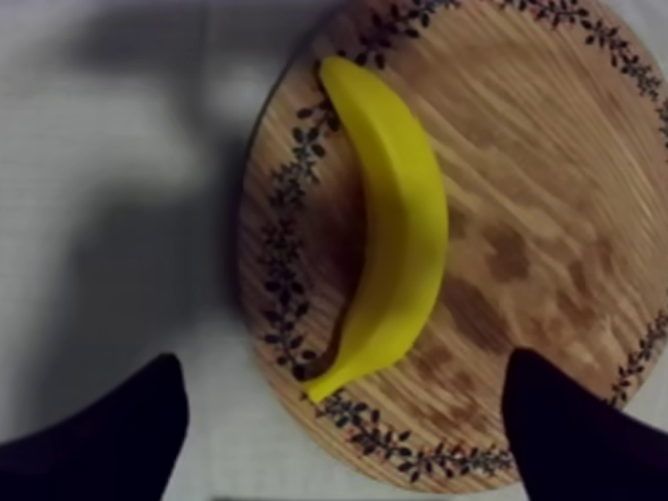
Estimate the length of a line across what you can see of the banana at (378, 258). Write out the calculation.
True size ≈ 12.3 cm
Edges: (373, 371), (387, 86)
Size in pixels = sqrt((387 - 373)^2 + (371 - 86)^2) = 285 px
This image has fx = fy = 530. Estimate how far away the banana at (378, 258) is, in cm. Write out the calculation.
Distance = focal length * true size / size in pixels = 530 * 12.3 / 285 = 22.9 cm
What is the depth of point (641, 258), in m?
0.307
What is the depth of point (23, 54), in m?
0.181
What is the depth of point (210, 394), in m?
0.234
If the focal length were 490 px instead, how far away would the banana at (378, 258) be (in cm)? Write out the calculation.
Distance = focal length * true size / size in pixels = 490 * 12.3 / 285 = 21.1 cm
